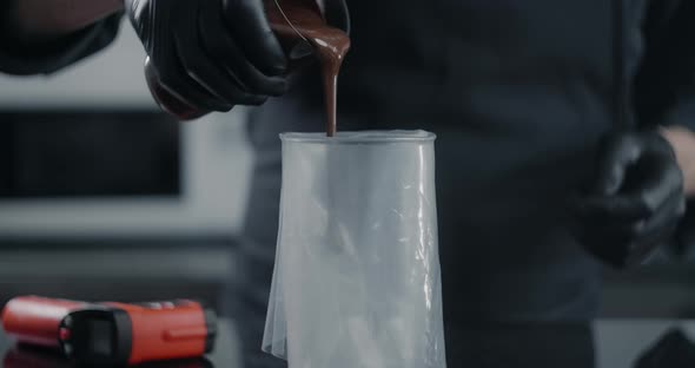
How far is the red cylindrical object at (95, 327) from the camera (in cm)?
100.4
